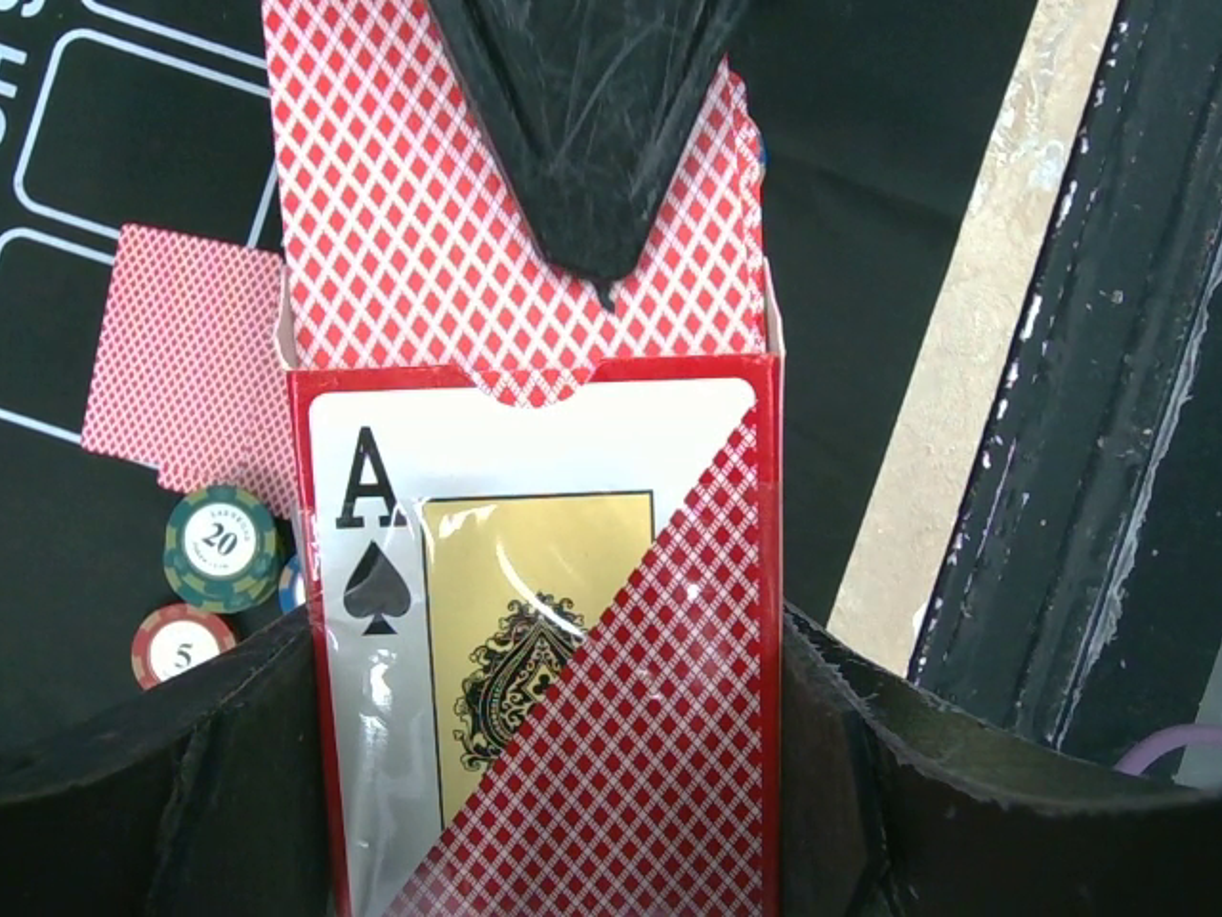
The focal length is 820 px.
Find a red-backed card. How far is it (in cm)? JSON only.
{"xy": [539, 535], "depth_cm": 10.8}
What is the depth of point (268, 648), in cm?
10.2
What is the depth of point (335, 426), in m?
0.11
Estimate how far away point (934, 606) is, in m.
0.32
